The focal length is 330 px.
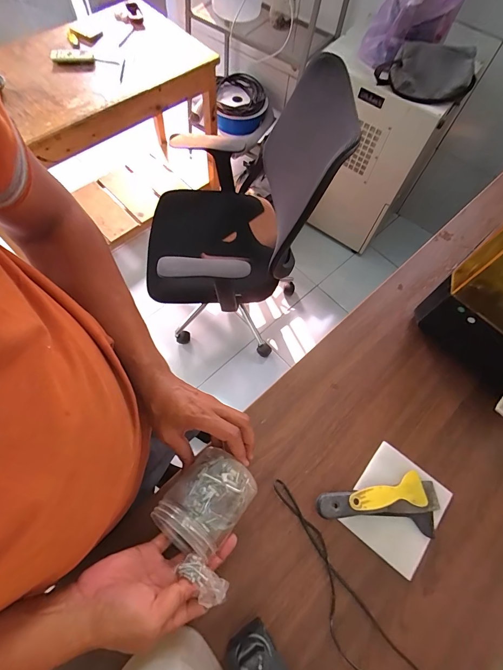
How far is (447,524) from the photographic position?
48.0 cm

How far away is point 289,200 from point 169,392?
3.563ft

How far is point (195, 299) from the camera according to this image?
112.3cm

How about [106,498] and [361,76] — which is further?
[361,76]

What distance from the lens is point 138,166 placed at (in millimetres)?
1623

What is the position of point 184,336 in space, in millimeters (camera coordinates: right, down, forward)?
(-292, 6, 1449)

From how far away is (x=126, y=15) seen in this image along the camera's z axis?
113.1 cm

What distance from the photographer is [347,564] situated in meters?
0.465

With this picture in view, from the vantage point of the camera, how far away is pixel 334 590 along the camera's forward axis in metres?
0.443

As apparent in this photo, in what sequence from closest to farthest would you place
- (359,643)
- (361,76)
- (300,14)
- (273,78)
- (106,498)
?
(106,498), (359,643), (361,76), (300,14), (273,78)

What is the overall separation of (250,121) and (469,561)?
1744 millimetres

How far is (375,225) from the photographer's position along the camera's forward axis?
1.503 m

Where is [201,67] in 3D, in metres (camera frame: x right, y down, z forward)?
(-0.165, -0.882, 1.102)

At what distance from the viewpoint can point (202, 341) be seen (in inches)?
58.29

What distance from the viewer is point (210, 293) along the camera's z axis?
1107 mm

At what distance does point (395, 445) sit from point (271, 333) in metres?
1.012

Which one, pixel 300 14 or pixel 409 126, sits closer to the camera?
pixel 409 126

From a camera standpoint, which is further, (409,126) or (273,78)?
(273,78)

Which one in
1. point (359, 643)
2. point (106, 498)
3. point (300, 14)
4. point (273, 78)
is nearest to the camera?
point (106, 498)

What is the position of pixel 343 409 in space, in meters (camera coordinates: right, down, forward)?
(0.152, 0.122, 0.549)

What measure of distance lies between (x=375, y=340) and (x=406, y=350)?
5.5 cm

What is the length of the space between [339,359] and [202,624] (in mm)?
423

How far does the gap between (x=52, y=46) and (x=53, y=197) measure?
3.583 ft
